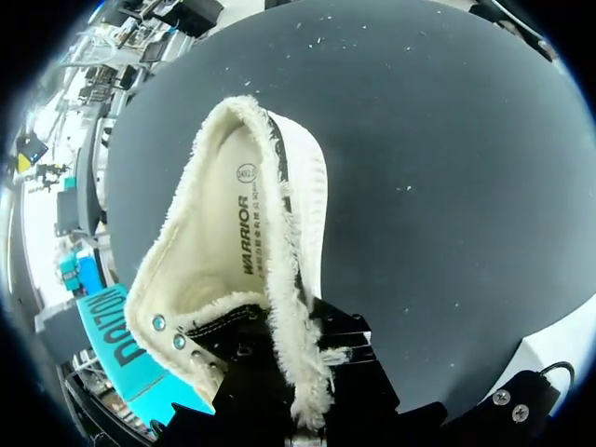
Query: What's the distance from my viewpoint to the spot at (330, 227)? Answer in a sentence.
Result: The range from the camera to the spot at (330, 227) is 5.3 inches.
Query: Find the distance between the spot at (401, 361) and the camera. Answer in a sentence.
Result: In this image, the depth of the spot at (401, 361) is roughly 5.3 inches.
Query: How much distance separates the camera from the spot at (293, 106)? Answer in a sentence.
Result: The distance between the lens and the spot at (293, 106) is 5.0 inches.
